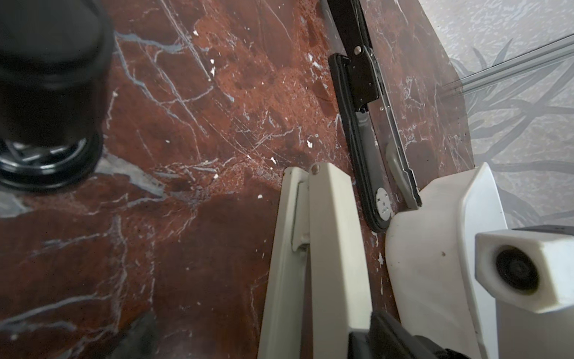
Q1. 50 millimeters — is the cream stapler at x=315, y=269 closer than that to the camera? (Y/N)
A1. N.

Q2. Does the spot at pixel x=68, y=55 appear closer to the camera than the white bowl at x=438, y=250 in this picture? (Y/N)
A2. Y.

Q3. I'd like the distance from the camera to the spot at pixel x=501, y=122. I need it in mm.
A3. 721 millimeters.

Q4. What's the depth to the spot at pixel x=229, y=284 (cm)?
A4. 12.3 centimeters.

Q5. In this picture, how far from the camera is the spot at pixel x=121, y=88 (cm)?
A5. 10.1 centimeters.

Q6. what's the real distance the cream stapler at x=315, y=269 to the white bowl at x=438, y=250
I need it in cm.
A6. 13.7 centimeters.

